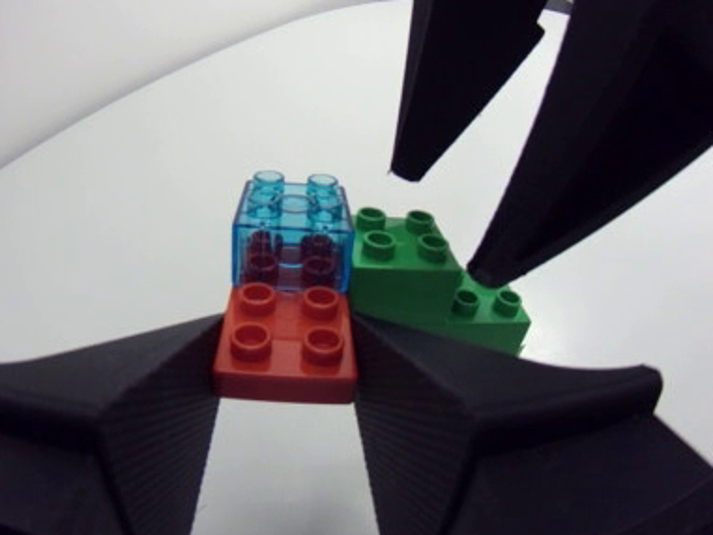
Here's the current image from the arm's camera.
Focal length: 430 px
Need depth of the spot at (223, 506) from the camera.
7.9 inches
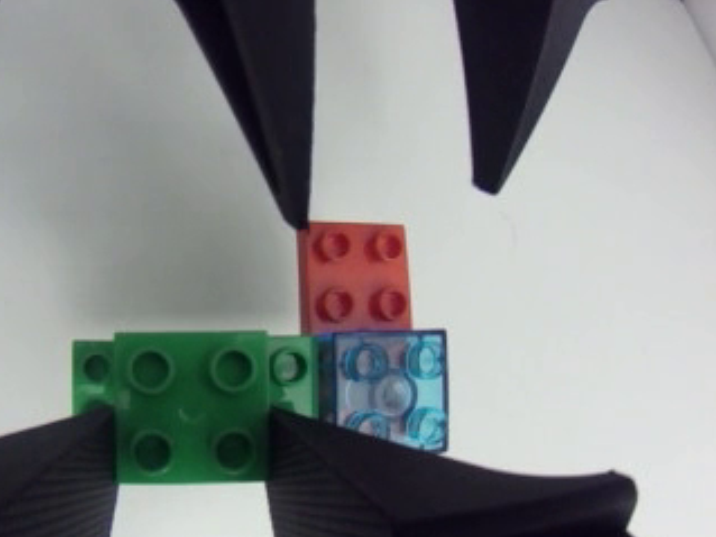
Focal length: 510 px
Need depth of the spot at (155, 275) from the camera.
8.2 inches
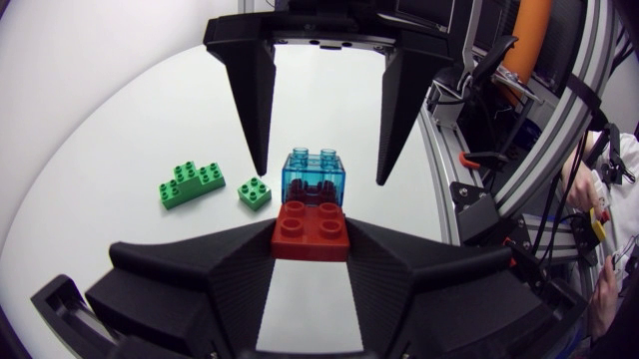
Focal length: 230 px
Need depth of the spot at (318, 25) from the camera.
4.4 inches
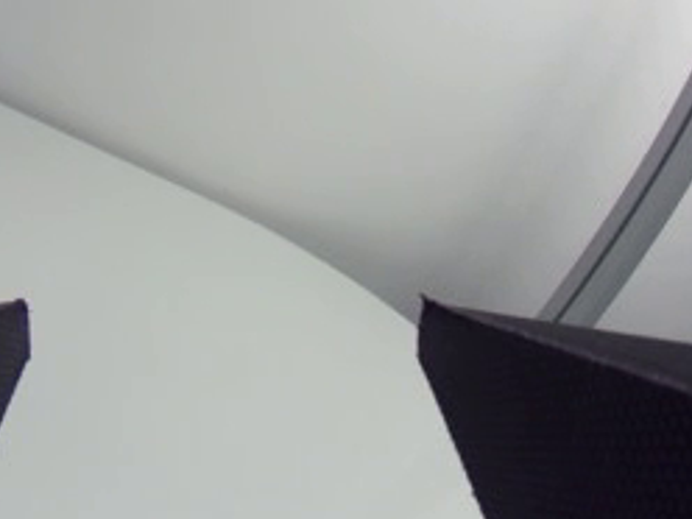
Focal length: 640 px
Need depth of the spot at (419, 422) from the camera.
24.9 inches
